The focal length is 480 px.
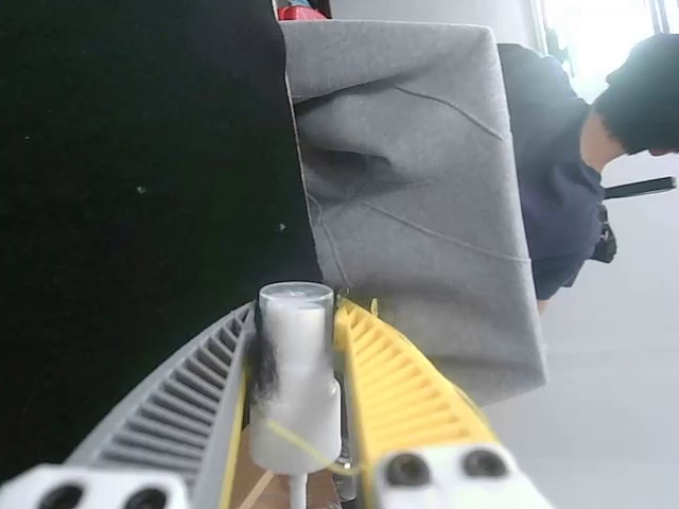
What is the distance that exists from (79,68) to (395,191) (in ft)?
1.572

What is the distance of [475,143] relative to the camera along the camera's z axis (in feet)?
2.076

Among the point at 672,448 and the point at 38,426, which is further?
the point at 672,448

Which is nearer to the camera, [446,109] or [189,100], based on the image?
[189,100]

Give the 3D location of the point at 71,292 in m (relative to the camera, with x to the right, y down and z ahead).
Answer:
(-0.150, 0.025, 0.282)

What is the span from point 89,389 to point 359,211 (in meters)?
0.523

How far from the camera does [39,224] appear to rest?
10.75 inches

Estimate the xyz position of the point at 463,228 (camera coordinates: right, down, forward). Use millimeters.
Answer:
(184, -29, 661)

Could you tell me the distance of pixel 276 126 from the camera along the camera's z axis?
0.526 meters

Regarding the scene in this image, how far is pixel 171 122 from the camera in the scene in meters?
0.381

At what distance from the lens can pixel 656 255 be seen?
1636mm

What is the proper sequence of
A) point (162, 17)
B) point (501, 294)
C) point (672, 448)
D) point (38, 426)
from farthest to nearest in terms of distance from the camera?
point (672, 448)
point (501, 294)
point (162, 17)
point (38, 426)

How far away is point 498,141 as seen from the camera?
61.4 centimetres

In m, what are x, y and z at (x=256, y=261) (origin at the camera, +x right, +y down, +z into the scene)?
(-0.068, 0.011, 0.450)

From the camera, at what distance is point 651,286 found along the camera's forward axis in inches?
64.85

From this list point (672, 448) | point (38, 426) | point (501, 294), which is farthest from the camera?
point (672, 448)

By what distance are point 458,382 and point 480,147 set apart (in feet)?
1.178

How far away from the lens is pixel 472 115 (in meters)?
0.637

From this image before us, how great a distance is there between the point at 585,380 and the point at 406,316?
1.333 meters

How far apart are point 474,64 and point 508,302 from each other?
1.044 feet

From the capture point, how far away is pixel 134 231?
330 millimetres

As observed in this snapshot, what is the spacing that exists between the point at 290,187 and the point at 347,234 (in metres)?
0.229

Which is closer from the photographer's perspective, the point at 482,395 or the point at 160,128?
the point at 160,128
